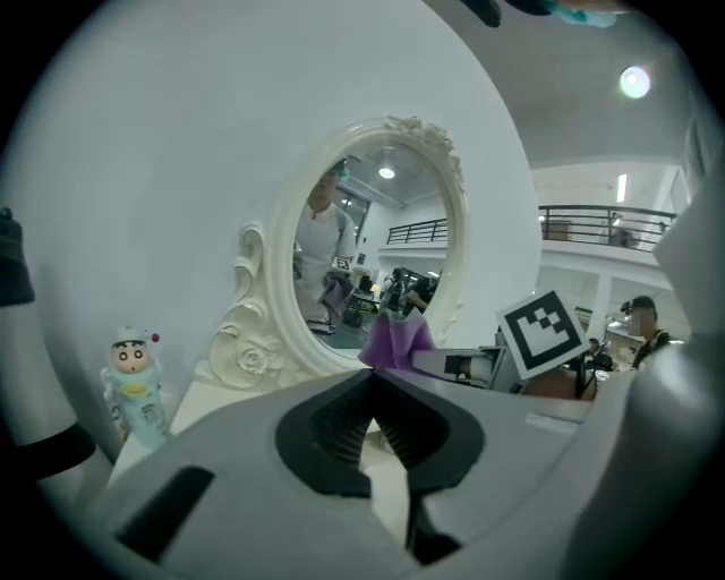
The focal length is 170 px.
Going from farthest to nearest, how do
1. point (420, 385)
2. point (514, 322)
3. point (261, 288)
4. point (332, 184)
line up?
point (332, 184), point (261, 288), point (514, 322), point (420, 385)

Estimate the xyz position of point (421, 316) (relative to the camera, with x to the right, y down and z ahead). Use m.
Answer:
(0.078, 0.041, 0.235)

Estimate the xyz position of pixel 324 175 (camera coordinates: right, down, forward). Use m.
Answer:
(-0.086, -0.227, 0.304)

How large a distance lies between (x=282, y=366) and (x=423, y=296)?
422 mm

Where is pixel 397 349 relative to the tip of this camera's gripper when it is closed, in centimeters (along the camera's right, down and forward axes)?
(3.1, 2.7, 10.4)

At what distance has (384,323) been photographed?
0.735 ft

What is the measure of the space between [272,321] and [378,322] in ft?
0.645

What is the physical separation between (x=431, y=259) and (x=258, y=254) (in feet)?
1.481

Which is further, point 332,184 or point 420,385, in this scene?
point 332,184

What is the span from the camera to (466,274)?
0.531 meters

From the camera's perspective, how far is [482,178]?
1.667 ft

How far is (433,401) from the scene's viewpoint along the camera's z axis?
2.57 inches

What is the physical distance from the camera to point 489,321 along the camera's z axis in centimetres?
72.8

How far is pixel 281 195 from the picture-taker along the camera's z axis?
25.4cm

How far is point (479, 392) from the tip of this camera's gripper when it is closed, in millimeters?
63

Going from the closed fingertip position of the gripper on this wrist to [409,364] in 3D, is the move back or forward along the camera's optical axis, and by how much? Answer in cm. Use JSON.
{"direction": "forward", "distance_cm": 10.3}

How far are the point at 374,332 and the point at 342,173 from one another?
331 millimetres

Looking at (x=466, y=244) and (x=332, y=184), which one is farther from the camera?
(x=466, y=244)

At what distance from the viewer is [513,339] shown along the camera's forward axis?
11.1cm

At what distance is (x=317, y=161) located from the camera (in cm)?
26.7

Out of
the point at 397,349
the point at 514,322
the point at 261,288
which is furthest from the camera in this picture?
the point at 261,288

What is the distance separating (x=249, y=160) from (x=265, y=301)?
24.7 centimetres

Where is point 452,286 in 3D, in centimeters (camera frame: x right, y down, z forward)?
(27.5, -0.5, 51.9)

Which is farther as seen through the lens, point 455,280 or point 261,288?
point 455,280

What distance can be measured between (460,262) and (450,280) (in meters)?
0.068

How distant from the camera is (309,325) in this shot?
1.190ft

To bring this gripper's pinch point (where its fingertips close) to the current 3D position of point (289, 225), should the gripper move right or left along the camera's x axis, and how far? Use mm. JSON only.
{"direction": "left", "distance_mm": 142}
